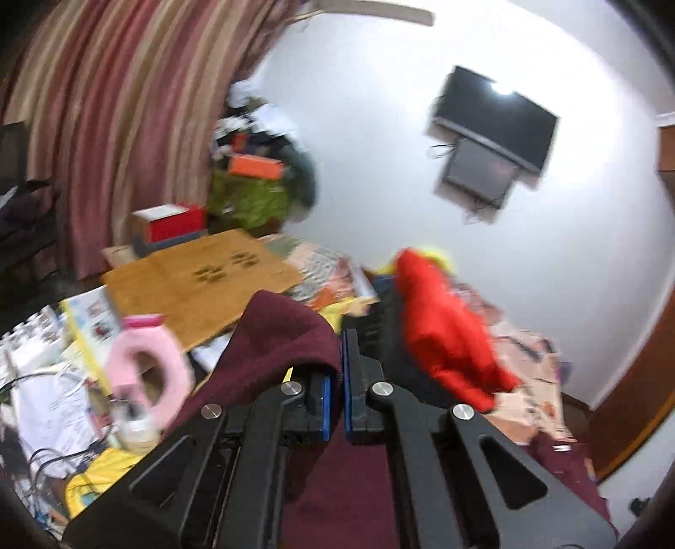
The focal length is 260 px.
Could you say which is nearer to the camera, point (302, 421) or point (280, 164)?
point (302, 421)

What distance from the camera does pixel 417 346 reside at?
10.03 inches

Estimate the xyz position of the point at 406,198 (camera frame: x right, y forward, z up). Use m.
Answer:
(0.401, 1.449, 0.433)

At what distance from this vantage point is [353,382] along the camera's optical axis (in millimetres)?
86

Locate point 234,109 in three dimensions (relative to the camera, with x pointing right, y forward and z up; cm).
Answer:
(-69.6, 140.4, 110.0)

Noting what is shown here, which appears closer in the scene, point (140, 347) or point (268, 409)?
point (268, 409)

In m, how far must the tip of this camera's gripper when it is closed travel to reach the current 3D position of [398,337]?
0.210

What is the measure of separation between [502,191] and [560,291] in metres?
0.792

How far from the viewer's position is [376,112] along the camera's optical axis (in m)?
1.346

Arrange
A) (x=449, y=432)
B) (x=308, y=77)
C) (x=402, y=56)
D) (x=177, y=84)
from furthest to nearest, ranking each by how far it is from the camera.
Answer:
(x=308, y=77) → (x=402, y=56) → (x=177, y=84) → (x=449, y=432)

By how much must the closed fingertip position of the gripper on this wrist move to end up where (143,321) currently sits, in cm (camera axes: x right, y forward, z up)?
(-33.1, 21.5, -5.0)

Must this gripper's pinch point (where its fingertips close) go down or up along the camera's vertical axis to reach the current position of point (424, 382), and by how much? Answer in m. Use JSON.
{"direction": "down", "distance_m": 0.092}

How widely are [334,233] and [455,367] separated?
1.461m

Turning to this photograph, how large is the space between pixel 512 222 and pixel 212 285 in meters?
1.521

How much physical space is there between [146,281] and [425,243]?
1.410 m

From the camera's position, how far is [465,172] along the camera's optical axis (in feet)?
3.971

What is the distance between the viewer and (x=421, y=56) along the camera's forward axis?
1.117m

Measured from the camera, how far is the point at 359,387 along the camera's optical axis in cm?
8.4

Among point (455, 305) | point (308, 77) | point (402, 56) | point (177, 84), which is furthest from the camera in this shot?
point (308, 77)

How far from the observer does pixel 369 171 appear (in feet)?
4.843

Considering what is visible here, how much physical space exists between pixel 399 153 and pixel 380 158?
11.7cm

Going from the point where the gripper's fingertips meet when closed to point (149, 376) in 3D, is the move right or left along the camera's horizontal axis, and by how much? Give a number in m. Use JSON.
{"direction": "left", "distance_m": 0.375}

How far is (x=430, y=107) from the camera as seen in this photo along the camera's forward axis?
1223mm

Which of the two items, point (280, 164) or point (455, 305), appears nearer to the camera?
point (455, 305)

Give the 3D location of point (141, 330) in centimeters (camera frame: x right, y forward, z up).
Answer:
(-32.9, 33.5, -9.8)

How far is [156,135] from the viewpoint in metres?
0.982

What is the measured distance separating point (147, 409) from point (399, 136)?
1616 mm
